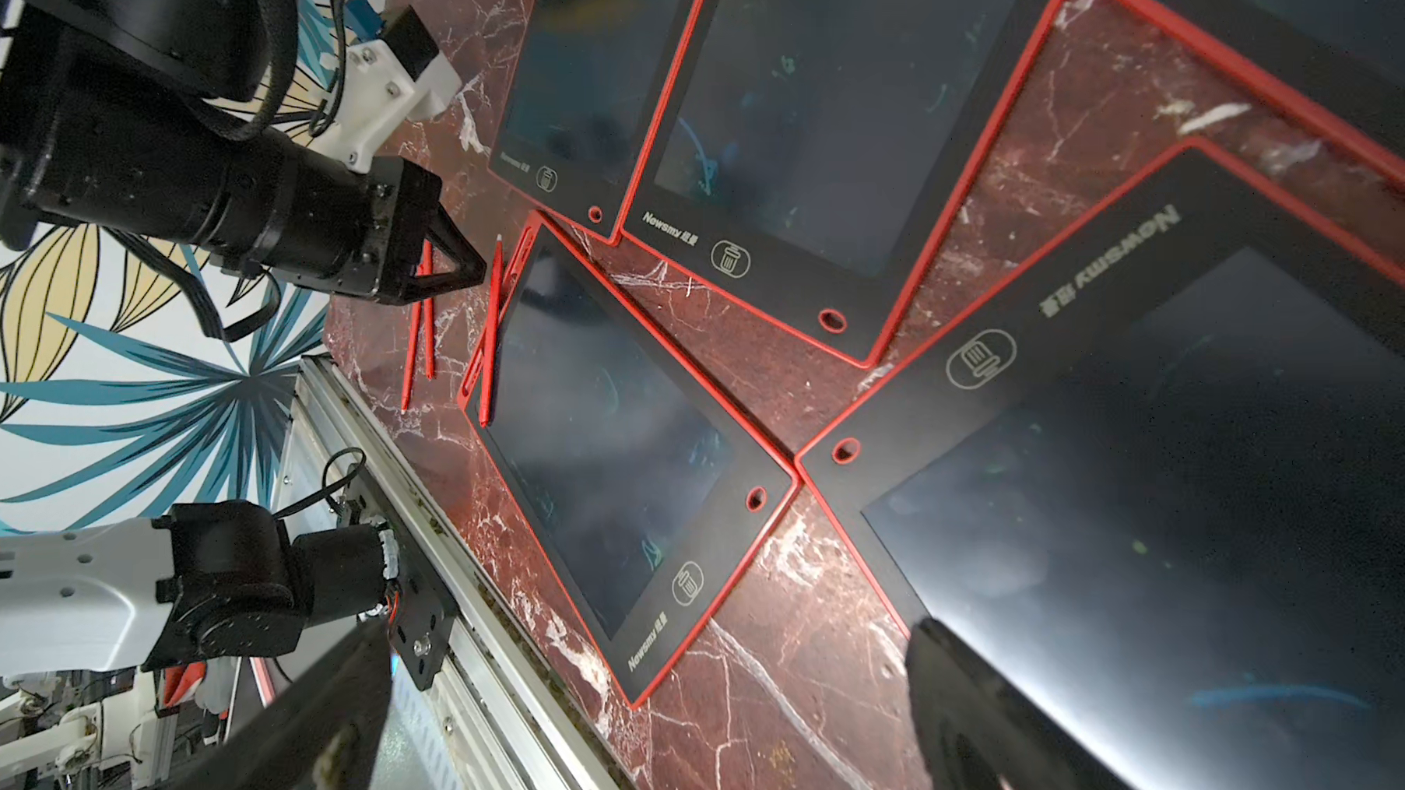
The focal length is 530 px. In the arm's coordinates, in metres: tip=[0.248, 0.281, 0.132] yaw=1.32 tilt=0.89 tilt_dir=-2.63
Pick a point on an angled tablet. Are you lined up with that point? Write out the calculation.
Angled tablet: at (1117, 485)
Where the gripper would land if lowered vertically: (868, 539)
Error right in the picture: about 0.068 m
Error up in the picture: about 0.022 m
Picture right, in the arm's axes = (cos(yaw), sin(yaw)) = (cos(1.32), sin(1.32)) = (0.248, 0.969)
Picture up, in the arm's axes = (-sin(yaw), cos(yaw)) = (-0.969, 0.248)
Move = error right * picture right + error up * picture up = 0.068 * (0.248, 0.969) + 0.022 * (-0.969, 0.248) = (-0.004, 0.071) m
New position = tip + move = (0.248, 0.281) + (-0.004, 0.071) = (0.244, 0.352) m
Length of the move = sqrt((-0.004)^2 + 0.071^2) = 0.071 m
Lined up (within 0.02 m)? 0.071 >= 0.02, so no
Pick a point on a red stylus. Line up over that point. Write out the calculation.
Red stylus: at (494, 303)
Where the gripper would land if lowered vertically: (868, 539)
Error right in the picture: about -0.232 m
Error up in the picture: about 0.109 m
Picture right, in the arm's axes = (cos(yaw), sin(yaw)) = (cos(1.32), sin(1.32)) = (0.248, 0.969)
Picture up, in the arm's axes = (-sin(yaw), cos(yaw)) = (-0.969, 0.248)
Move = error right * picture right + error up * picture up = -0.232 * (0.248, 0.969) + 0.109 * (-0.969, 0.248) = (-0.163, -0.198) m
New position = tip + move = (0.248, 0.281) + (-0.163, -0.198) = (0.085, 0.083) m
Length of the move = sqrt((-0.163)^2 + (-0.198)^2) = 0.256 m
Lined up to begin with (within 0.02 m)? 0.256 >= 0.02, so no
